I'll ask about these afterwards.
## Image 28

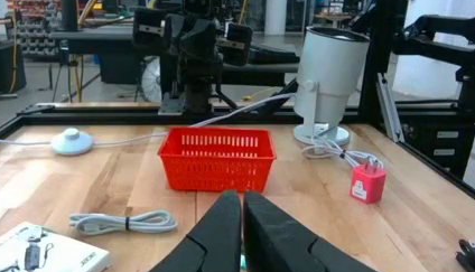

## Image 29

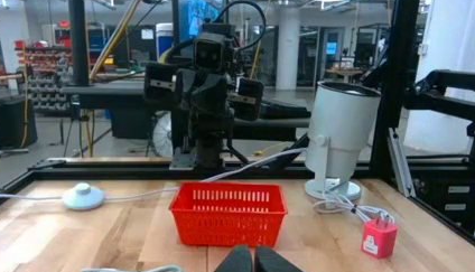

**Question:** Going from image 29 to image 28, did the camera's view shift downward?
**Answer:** yes

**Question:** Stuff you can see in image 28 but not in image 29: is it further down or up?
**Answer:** down

